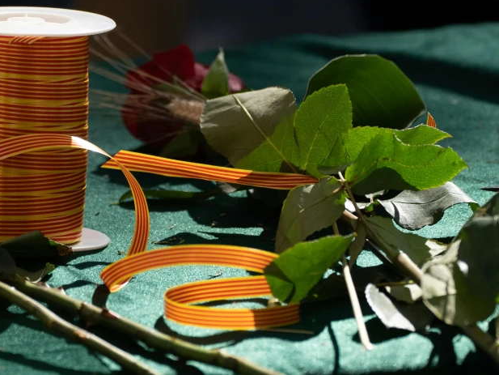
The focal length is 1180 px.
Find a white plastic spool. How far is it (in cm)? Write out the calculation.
Location: (31, 28)
Edge pixels: (21, 6), (77, 249)
Size in the image = sqrt((77 - 21)^2 + (249 - 6)^2) = 249 px
True size: about 13.6 cm
Distance from the camera = focal length * true size / size in the image = 1180 * 13.6 / 249 = 64.4 cm
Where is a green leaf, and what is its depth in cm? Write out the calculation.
Location: (365, 134)
Edge pixels: (319, 167), (450, 134)
Size in the image = sqrt((450 - 319)^2 + (167 - 134)^2) = 135 px
True size: about 7.1 cm
Distance from the camera = focal length * true size / size in the image = 1180 * 7.1 / 135 = 62.1 cm
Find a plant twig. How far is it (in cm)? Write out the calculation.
Location: (354, 300)
Edge pixels: (333, 223), (367, 348)
Size in the image = sqrt((367 - 333)^2 + (348 - 223)^2) = 130 px
True size: about 6.0 cm
Distance from the camera = focal length * true size / size in the image = 1180 * 6.0 / 130 = 54.5 cm
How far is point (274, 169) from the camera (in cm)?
67.0
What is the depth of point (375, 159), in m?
0.611
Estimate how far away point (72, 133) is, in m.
0.650
